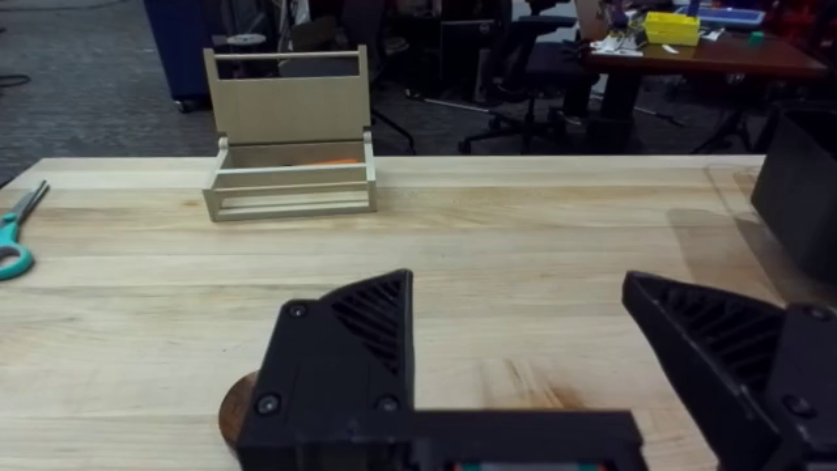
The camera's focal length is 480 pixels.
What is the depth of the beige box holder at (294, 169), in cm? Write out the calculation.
True span ~ 18.3 cm
Edge pixels: (222, 135), (367, 131)
Apparent span = sqrt((367 - 222)**2 + (135 - 131)**2) = 145 px
Distance from the camera = focal length * true span / apparent span = 480 * 18.3 / 145 = 60.6 cm
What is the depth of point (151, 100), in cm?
311.9
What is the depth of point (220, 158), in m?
0.578
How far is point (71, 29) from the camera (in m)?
4.650
